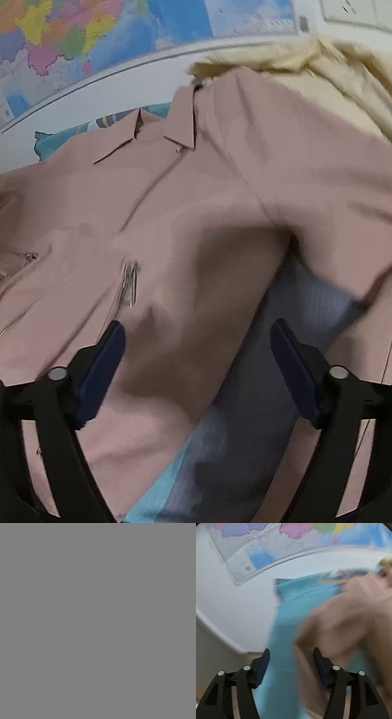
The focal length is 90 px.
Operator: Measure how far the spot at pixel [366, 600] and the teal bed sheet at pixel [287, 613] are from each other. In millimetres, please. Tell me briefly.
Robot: About 229 mm.
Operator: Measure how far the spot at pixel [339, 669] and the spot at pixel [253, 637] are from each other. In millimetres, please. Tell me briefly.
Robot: About 880 mm.
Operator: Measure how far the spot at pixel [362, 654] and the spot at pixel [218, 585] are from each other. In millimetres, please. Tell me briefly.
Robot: About 723 mm.
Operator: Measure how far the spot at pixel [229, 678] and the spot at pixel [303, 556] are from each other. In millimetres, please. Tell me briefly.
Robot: About 397 mm.
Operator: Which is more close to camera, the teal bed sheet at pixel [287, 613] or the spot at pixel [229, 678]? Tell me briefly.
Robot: Should be the spot at pixel [229, 678].
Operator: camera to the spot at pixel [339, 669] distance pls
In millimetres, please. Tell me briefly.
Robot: Maybe 68 mm.
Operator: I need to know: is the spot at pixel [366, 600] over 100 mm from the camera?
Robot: Yes
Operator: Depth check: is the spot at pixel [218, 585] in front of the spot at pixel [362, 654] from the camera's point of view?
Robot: No
